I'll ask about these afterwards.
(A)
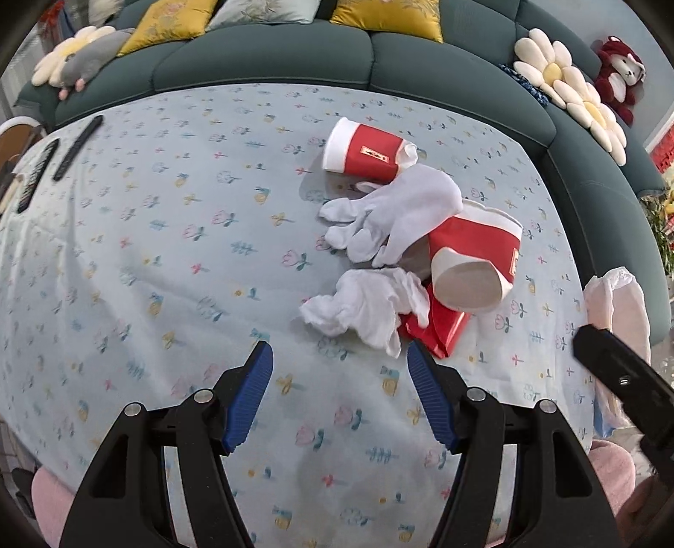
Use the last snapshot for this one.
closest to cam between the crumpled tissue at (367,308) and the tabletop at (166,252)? The crumpled tissue
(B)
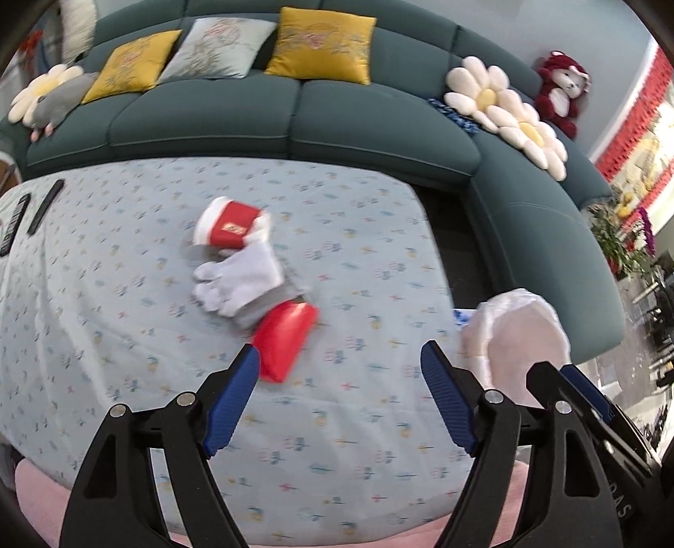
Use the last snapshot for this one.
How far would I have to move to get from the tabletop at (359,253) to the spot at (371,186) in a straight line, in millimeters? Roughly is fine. 164mm
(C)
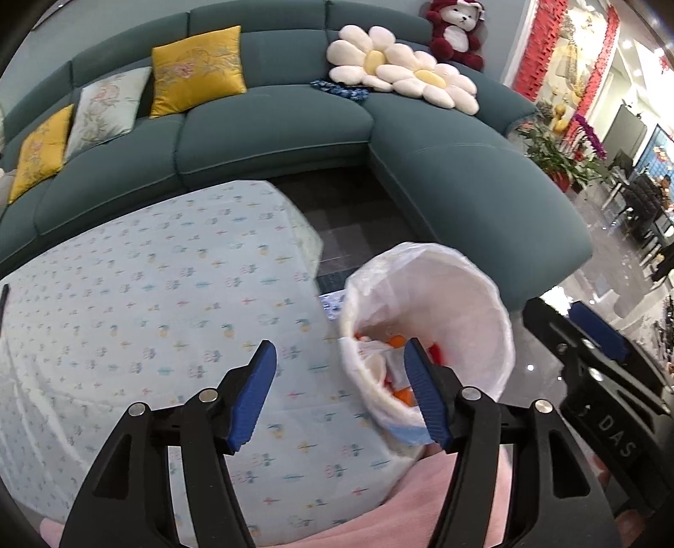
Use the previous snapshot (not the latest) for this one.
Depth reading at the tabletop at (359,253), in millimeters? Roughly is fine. 372mm
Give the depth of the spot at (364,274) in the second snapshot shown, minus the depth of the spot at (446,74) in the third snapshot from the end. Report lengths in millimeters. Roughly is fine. -211mm
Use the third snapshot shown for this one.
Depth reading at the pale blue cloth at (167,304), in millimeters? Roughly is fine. 316mm
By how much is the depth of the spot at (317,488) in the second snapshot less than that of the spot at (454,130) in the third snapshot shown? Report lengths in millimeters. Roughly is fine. 598mm
